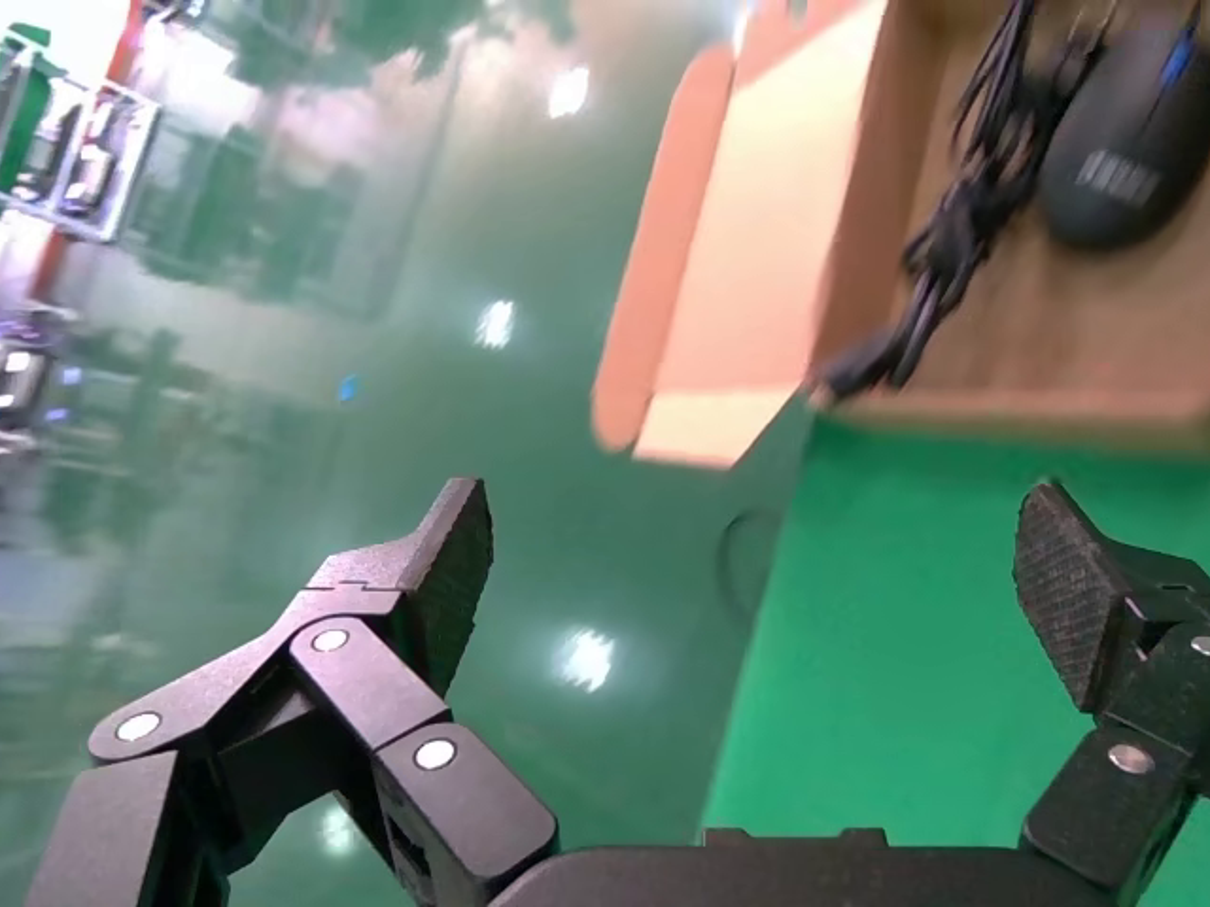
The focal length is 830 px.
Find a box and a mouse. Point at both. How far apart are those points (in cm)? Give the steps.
Box: pixel (1088, 350), depth ≈ 37.5 cm
Mouse: pixel (1144, 118), depth ≈ 35.5 cm
Gap across the image ≈ 10.0 cm
Depth gap = 37.5 - 35.5 = 2.0 cm
Straight-line distance = √(gap across the image² + depth gap²) = √(10.0² + 2.0²) = 10.2 cm
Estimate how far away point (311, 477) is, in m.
2.626
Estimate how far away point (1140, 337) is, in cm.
36.0
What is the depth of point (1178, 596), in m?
0.119
